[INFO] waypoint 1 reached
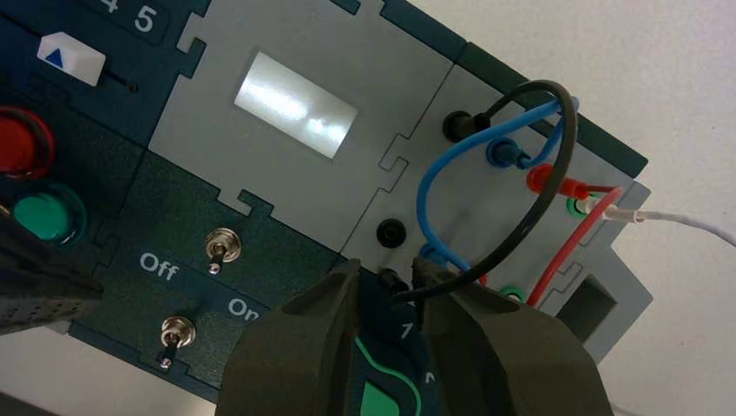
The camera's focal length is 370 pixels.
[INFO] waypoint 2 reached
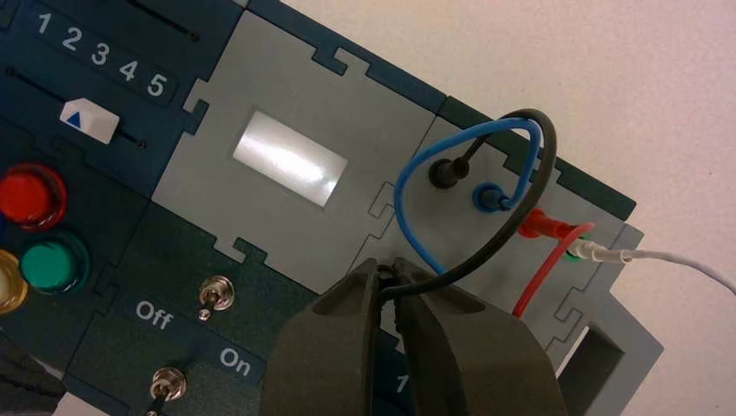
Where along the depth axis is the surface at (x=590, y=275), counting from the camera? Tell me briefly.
Somewhere near 6.7 in.
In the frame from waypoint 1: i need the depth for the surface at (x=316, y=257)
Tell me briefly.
The depth is 6.9 in.
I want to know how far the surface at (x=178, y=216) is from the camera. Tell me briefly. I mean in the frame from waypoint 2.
Looks like 6.9 in.
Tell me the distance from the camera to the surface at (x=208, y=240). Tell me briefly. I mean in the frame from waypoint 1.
About 6.8 in from the camera.
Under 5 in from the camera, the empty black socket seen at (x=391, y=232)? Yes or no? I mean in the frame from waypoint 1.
no
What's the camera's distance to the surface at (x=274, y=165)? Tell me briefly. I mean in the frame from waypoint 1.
Estimated at 6.6 in.
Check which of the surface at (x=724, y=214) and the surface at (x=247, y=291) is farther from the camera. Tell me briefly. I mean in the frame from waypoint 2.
Looks like the surface at (x=724, y=214).
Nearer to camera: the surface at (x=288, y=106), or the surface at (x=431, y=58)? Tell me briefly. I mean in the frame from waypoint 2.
The surface at (x=288, y=106).
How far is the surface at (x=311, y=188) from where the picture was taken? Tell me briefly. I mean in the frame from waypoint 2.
About 6.8 in from the camera.
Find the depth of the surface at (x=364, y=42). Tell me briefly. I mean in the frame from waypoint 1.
About 6.1 in from the camera.
